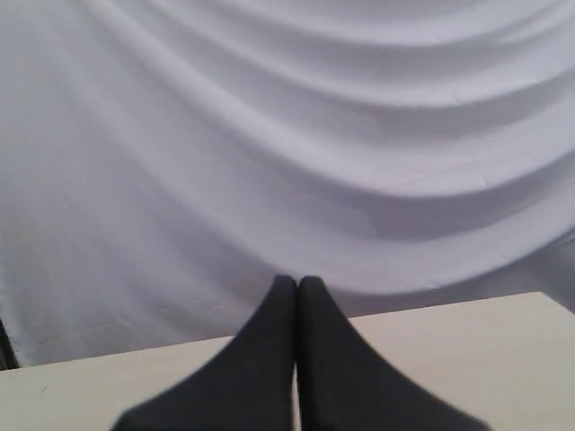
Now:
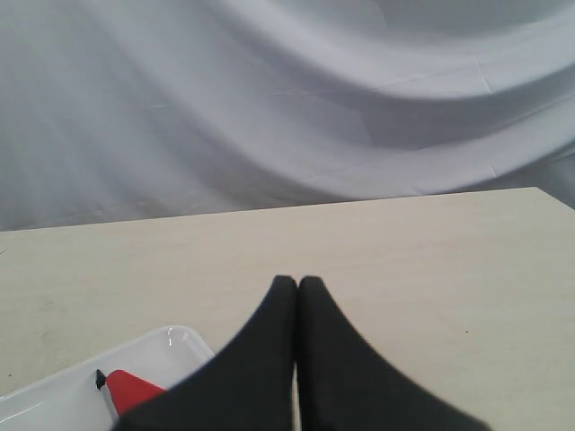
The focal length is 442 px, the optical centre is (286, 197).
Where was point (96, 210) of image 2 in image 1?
[121, 319]
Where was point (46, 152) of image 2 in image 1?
[76, 268]
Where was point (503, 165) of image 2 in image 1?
[510, 253]
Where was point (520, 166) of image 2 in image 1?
[526, 253]
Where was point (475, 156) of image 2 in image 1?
[481, 246]
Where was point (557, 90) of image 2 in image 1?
[551, 180]
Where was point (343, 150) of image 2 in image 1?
[353, 247]
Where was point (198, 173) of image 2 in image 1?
[216, 278]
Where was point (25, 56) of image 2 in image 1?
[61, 184]
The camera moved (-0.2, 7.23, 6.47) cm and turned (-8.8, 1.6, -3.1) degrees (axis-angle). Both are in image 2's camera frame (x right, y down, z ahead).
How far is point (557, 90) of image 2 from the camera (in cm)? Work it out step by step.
In image 1: (551, 180)
Lens distortion: small
Corrected for the turn = (551, 180) rotated by (8.8, -1.6, 3.1) degrees = (541, 126)
Disparity in y = 126 - 90 = 36 px
Pixels from centre = 126 - 197 = -71 px
Depth = (focal length · move down - pixels from centre · move ahead) / disparity = (442 · 7.23 - (-71) · 6.47) / 36 = (3195.66 - (-459.37)) / 36 = 3655.03 / 36 = 101.5 cm
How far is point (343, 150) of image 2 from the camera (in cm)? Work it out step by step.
In image 1: (353, 247)
Lens distortion: small
Corrected for the turn = (353, 247) rotated by (8.8, -1.6, 3.1) degrees = (339, 182)
Disparity in y = 182 - 150 = 32 px
Pixels from centre = 182 - 197 = -15 px
Depth = (focal length · move down - pixels from centre · move ahead) / disparity = (442 · 7.23 - (-15) · 6.47) / 32 = (3195.66 - (-97.05)) / 32 = 3292.71 / 32 = 102.9 cm
